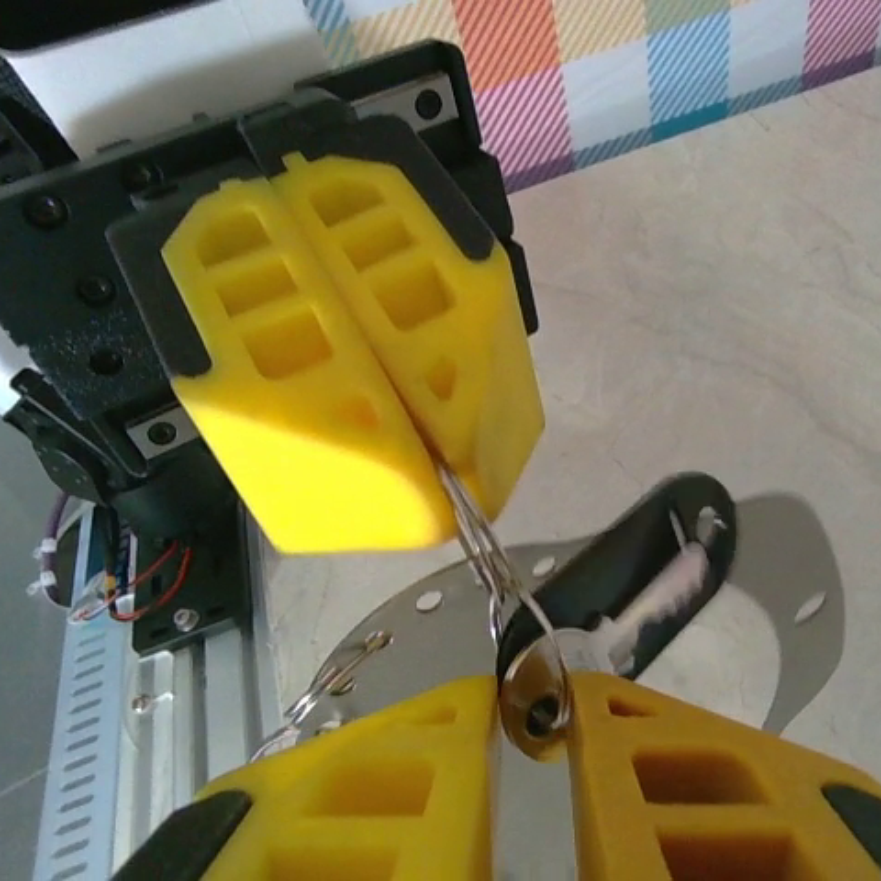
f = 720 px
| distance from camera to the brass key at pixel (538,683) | 3.5 inches |
